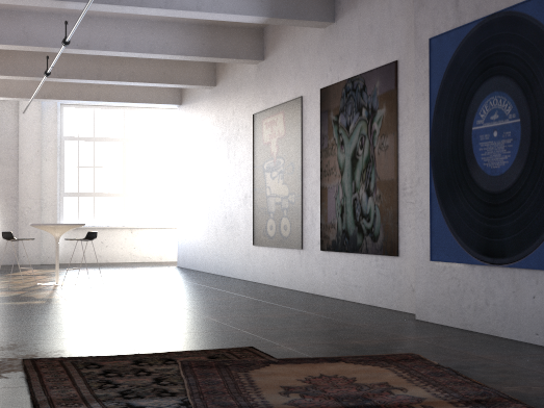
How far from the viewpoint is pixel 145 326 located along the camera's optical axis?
8.54 metres

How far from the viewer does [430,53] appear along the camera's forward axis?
870cm

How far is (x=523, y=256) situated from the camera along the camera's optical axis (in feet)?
23.6

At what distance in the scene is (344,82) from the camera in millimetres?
11265

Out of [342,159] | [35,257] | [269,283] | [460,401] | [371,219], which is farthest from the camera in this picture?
[35,257]

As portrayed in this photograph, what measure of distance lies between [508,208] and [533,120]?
0.77 meters

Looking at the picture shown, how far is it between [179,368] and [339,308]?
4471 mm

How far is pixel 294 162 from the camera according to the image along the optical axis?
1297 centimetres

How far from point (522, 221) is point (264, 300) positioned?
15.3 feet

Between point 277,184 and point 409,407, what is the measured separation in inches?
364

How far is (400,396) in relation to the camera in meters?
4.86

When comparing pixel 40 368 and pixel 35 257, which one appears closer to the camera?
pixel 40 368

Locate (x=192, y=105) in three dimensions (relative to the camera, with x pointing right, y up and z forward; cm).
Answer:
(-160, 200, 1883)

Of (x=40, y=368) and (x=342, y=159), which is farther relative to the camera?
(x=342, y=159)

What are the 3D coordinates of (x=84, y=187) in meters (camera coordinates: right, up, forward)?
(-4.45, 0.38, 22.15)

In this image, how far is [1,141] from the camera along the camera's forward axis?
21299 mm

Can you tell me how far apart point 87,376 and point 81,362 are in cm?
58

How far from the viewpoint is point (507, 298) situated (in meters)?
7.45

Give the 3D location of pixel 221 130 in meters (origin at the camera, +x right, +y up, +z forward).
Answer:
(-0.92, 1.33, 16.75)

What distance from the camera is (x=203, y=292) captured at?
12.5 metres

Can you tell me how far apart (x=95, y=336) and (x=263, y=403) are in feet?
11.1

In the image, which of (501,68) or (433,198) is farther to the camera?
(433,198)

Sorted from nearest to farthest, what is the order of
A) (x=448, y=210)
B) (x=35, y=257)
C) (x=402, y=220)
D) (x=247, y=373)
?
(x=247, y=373) → (x=448, y=210) → (x=402, y=220) → (x=35, y=257)
